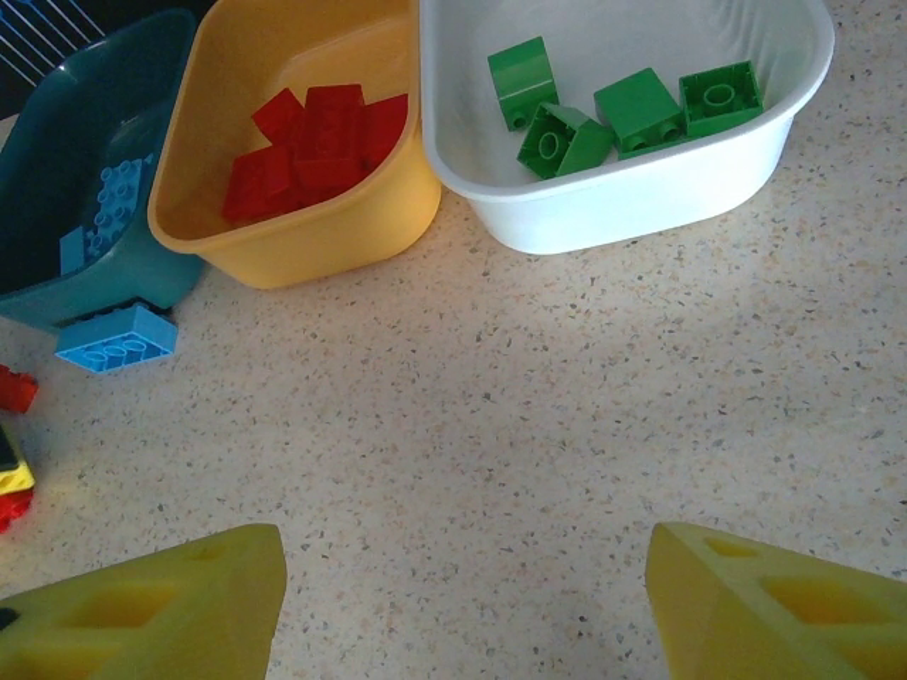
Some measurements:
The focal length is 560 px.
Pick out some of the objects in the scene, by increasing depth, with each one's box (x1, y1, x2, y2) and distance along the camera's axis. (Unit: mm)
green toy brick: [680, 61, 764, 137]; 261 mm
green toy brick: [594, 68, 685, 159]; 273 mm
green toy brick: [517, 103, 615, 178]; 277 mm
green toy brick: [488, 37, 558, 130]; 301 mm
red toy brick: [293, 85, 364, 191]; 309 mm
yellow toy brick: [0, 425, 35, 496]; 309 mm
red toy brick: [361, 94, 408, 173]; 316 mm
white plastic bin: [421, 0, 835, 254]; 328 mm
blue toy brick: [55, 305, 177, 374]; 328 mm
red toy brick: [222, 146, 305, 222]; 341 mm
blue toy brick: [94, 159, 145, 241]; 349 mm
red toy brick: [252, 88, 306, 144]; 359 mm
red toy brick: [0, 364, 38, 414]; 366 mm
blue toy brick: [60, 227, 85, 275]; 373 mm
orange plastic bin: [149, 0, 441, 289]; 402 mm
teal plastic bin: [0, 10, 203, 333]; 463 mm

